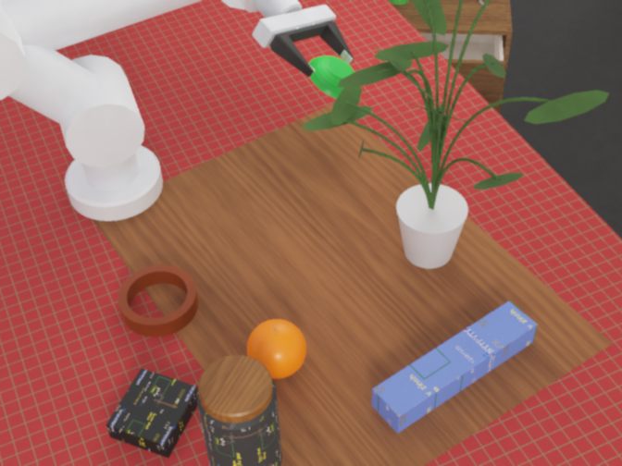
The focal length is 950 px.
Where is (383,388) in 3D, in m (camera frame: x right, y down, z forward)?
(0.081, 0.174, 1.066)

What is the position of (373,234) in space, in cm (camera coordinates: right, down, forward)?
(8.3, 0.2, 127.8)

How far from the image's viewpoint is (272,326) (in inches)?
43.09

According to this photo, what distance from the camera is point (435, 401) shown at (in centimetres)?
107.7

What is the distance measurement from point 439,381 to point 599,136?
73.13 inches

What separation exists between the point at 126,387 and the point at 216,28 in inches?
28.97

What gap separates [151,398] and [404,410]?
284 millimetres

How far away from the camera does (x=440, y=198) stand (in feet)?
3.964

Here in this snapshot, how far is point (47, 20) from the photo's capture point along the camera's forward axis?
1.140m

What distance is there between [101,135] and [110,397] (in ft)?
1.095

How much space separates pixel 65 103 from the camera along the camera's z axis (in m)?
1.176

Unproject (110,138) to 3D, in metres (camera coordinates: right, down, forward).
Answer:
(-0.257, -0.122, 1.216)

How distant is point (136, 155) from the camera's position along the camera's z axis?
4.292ft

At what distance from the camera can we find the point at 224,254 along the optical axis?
125.9 centimetres

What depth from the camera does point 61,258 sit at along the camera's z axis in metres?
1.263

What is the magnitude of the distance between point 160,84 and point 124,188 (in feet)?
0.917

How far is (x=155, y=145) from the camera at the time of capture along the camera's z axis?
4.646ft
